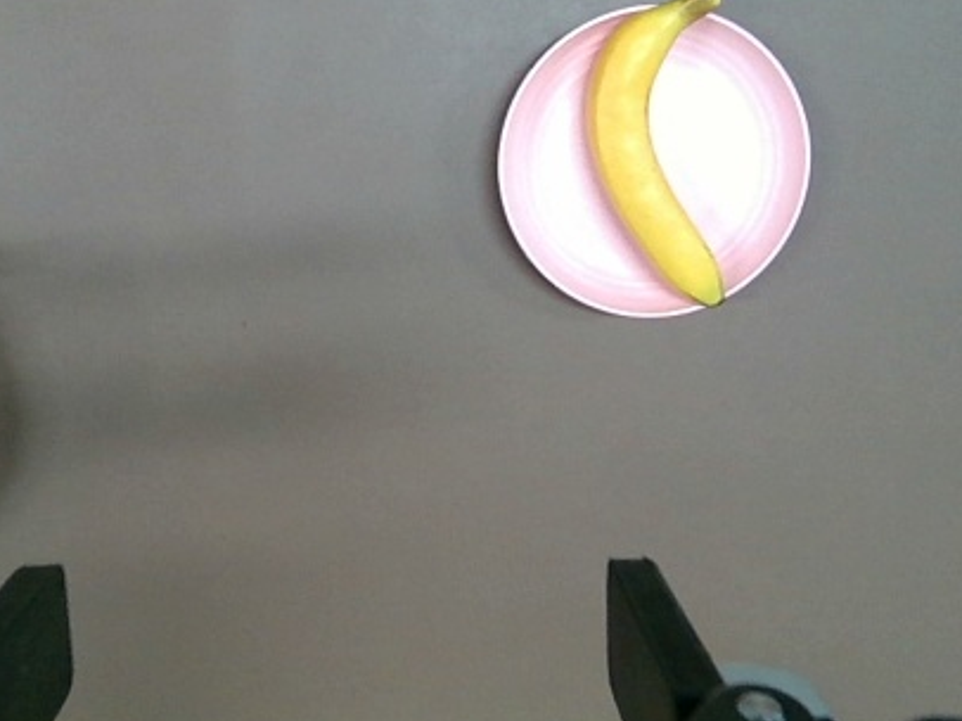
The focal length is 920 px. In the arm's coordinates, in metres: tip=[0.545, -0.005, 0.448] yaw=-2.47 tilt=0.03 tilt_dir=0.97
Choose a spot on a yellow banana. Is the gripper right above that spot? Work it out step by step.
Yellow banana: at (640, 148)
Going straight down, the gripper lands at: (398, 248)
Offset right in the picture ≈ 0.148 m
Offset up in the picture ≈ 0.066 m
Picture right, in the arm's axes = (cos(yaw), sin(yaw)) = (cos(-2.47), sin(-2.47)) = (-0.783, -0.622)
Picture up, in the arm's axes = (-sin(yaw), cos(yaw)) = (0.622, -0.783)
Move = offset right × picture right + offset up × picture up = 0.148 × (-0.783, -0.622) + 0.066 × (0.622, -0.783) = (-0.075, -0.144) m
New position = tip + move = (0.545, -0.005) + (-0.075, -0.144) = (0.470, -0.149) m
Length of the move = √((-0.075)² + (-0.144)²) = 0.162 m
Lined up (within 0.02 m)? 0.162 ≥ 0.02, so no
